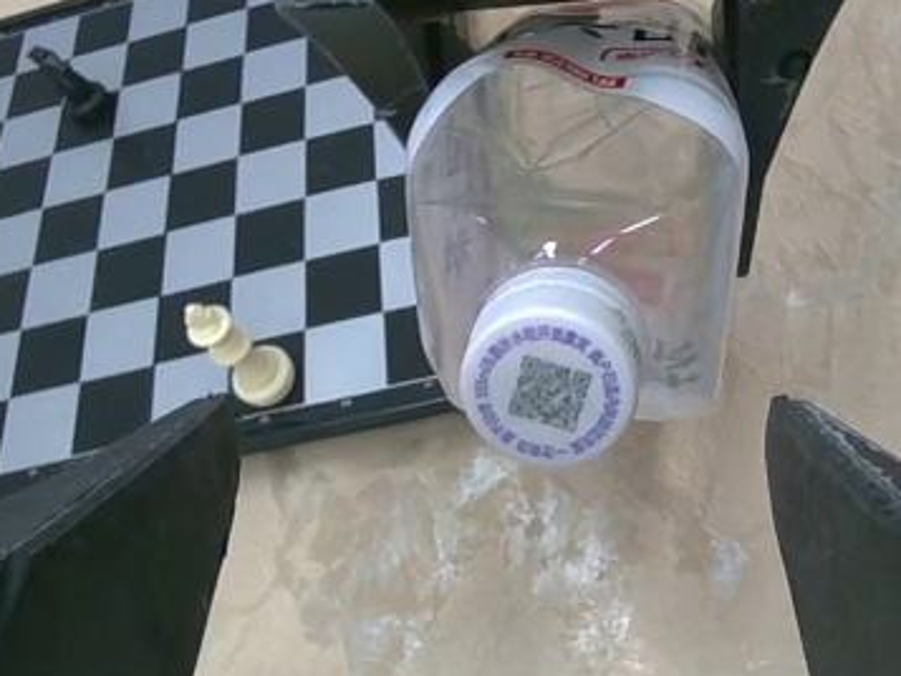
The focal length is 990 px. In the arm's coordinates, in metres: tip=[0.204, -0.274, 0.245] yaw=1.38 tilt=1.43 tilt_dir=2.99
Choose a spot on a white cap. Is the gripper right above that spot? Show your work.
White cap: pixel (556, 339)
Going straight down, the gripper lands at: (525, 463)
Offset right in the image ≈ 0.010 m
Offset up in the image ≈ 0.013 m
Image right, in the arm's axes = (cos(yaw), sin(yaw)) = (cos(1.38), sin(1.38)) = (0.190, 0.982)
Image up, in the arm's axes = (-sin(yaw), cos(yaw)) = (-0.982, 0.190)
Move = offset right · image right + offset up · image up = 0.010 · (0.190, 0.982) + 0.013 · (-0.982, 0.190) = (-0.011, 0.012) m
Target = tip + move = (0.204, -0.274) + (-0.011, 0.012) = (0.193, -0.262) m
Length of the move = √((-0.011)² + 0.012²) = 0.016 m
Lined up (within 0.02 m)? 0.016 < 0.02, so yes
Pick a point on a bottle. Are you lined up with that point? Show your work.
Bottle: pixel (579, 157)
Going straight down, the gripper lands at: (525, 463)
Offset right in the image ≈ 0.010 m
Offset up in the image ≈ 0.062 m
Image right, in the arm's axes = (cos(yaw), sin(yaw)) = (cos(1.38), sin(1.38)) = (0.190, 0.982)
Image up, in the arm's axes = (-sin(yaw), cos(yaw)) = (-0.982, 0.190)
Move = offset right · image right + offset up · image up = 0.010 · (0.190, 0.982) + 0.062 · (-0.982, 0.190) = (-0.059, 0.022) m
Target = tip + move = (0.204, -0.274) + (-0.059, 0.022) = (0.145, -0.252) m
Length of the move = √((-0.059)² + 0.022²) = 0.063 m
Lined up (within 0.02 m)? 0.063 ≥ 0.02, so no
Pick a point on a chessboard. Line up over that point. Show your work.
Chessboard: pixel (238, 182)
Going straight down, the gripper lands at: (525, 463)
Offset right in the image ≈ -0.196 m
Offset up in the image ≈ 0.233 m
Image right, in the arm's axes = (cos(yaw), sin(yaw)) = (cos(1.38), sin(1.38)) = (0.190, 0.982)
Image up, in the arm's axes = (-sin(yaw), cos(yaw)) = (-0.982, 0.190)
Move = offset right · image right + offset up · image up = -0.196 · (0.190, 0.982) + 0.233 · (-0.982, 0.190) = (-0.266, -0.148) m
Target = tip + move = (0.204, -0.274) + (-0.266, -0.148) = (-0.062, -0.422) m
Length of the move = √((-0.266)² + (-0.148)²) = 0.304 m
Lined up already (within 0.02 m)? 0.304 ≥ 0.02, so no
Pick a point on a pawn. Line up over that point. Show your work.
Pawn: pixel (261, 369)
Going straight down, the gripper lands at: (525, 463)
Offset right in the image ≈ -0.159 m
Offset up in the image ≈ 0.123 m
Image right, in the arm's axes = (cos(yaw), sin(yaw)) = (cos(1.38), sin(1.38)) = (0.190, 0.982)
Image up, in the arm's axes = (-sin(yaw), cos(yaw)) = (-0.982, 0.190)
Move = offset right · image right + offset up · image up = -0.159 · (0.190, 0.982) + 0.123 · (-0.982, 0.190) = (-0.151, -0.133) m
Target = tip + move = (0.204, -0.274) + (-0.151, -0.133) = (0.053, -0.407) m
Length of the move = √((-0.151)² + (-0.133)²) = 0.201 m
Lined up already (within 0.02 m)? 0.201 ≥ 0.02, so no
